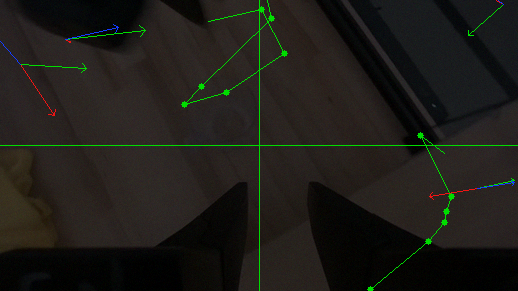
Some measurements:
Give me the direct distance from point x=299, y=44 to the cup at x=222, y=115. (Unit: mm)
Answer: 151 millimetres
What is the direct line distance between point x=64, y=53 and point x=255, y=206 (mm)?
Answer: 346 millimetres
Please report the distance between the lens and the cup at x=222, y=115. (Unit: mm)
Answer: 356 millimetres
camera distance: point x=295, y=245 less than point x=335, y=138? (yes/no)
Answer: yes
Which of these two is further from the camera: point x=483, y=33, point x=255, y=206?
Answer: point x=483, y=33
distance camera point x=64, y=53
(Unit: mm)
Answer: 369 millimetres
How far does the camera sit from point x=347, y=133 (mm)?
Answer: 354 millimetres
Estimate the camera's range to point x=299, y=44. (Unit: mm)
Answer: 372 millimetres
